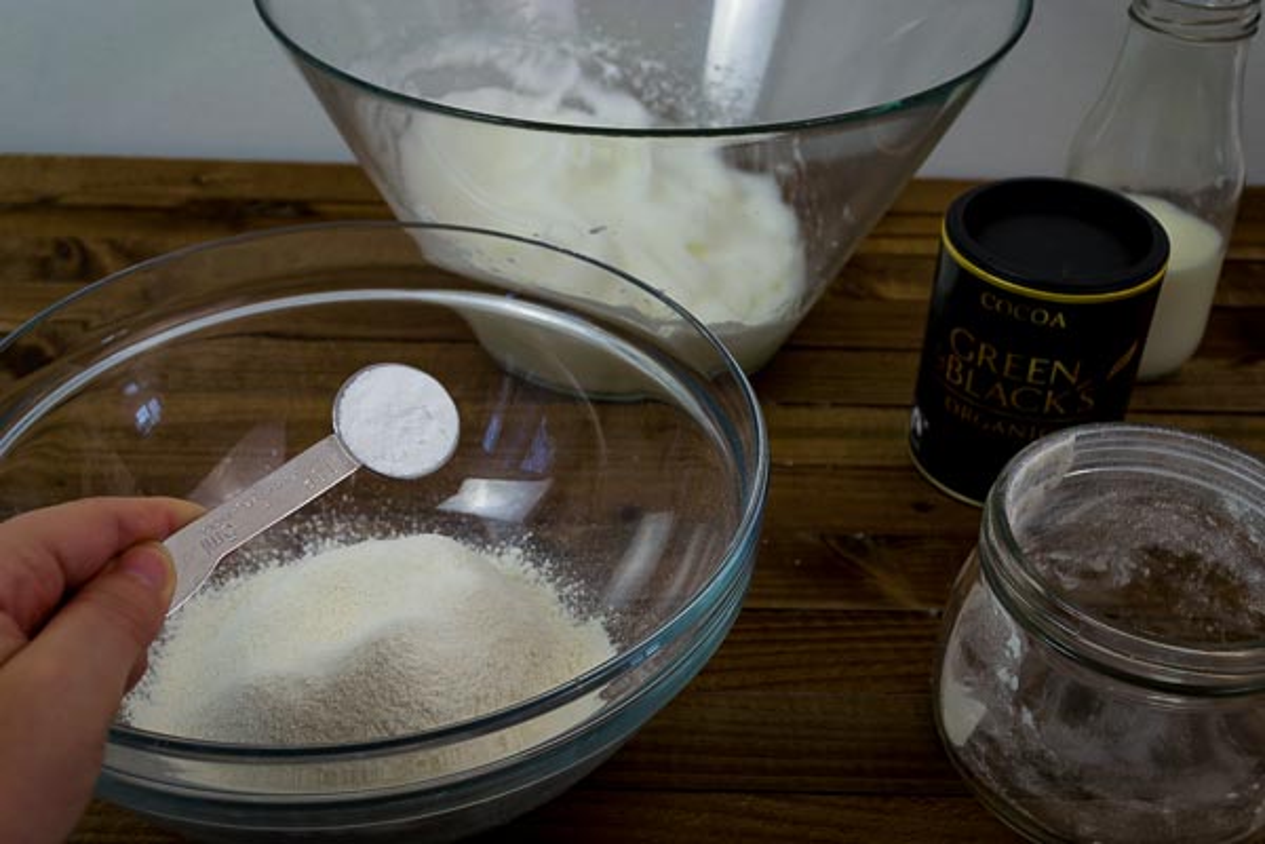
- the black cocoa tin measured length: 100 millimetres.
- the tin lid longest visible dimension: 67 millimetres.
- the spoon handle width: 11 millimetres.
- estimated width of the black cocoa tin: 66 millimetres.
